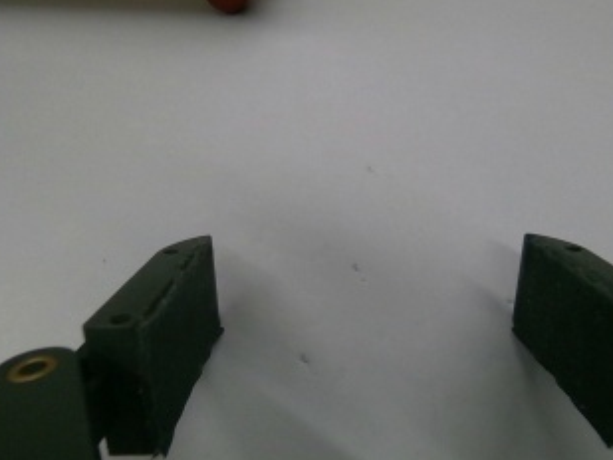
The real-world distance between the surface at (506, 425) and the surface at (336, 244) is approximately 7 centimetres.
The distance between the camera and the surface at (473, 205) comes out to 14 centimetres.
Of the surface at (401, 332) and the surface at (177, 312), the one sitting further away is the surface at (401, 332).
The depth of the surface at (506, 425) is 10 centimetres.
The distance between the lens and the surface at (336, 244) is 13 centimetres.
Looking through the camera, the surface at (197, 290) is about 8 centimetres away.
